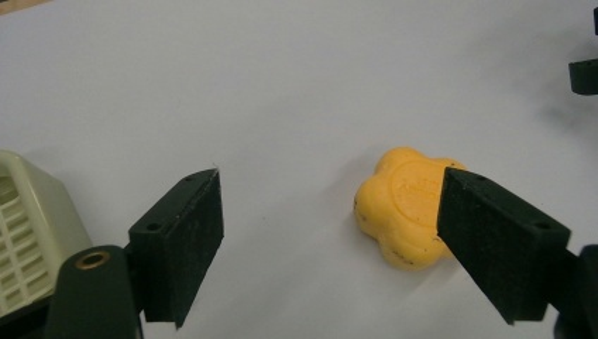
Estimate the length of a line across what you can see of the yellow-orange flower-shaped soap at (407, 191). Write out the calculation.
Physical size ≈ 6.3 cm
Edge pixels: (396, 266), (414, 150)
Size in the image = √((414 - 396)² + (266 - 150)²) = 117 px
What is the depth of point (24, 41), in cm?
26.4
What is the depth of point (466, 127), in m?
0.22
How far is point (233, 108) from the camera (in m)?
0.23
